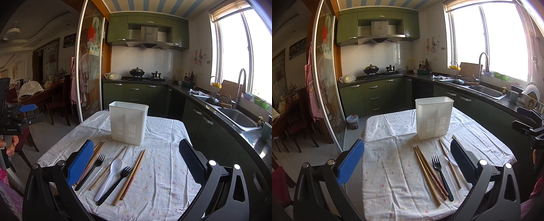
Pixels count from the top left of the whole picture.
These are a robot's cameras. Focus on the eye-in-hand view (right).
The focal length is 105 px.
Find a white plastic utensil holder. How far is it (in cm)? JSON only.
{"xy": [434, 117], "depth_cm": 38.6}
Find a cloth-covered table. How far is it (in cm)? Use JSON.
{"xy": [394, 170], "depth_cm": 29.4}
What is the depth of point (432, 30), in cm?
160.0
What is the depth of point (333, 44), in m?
1.17
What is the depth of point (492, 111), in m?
0.61
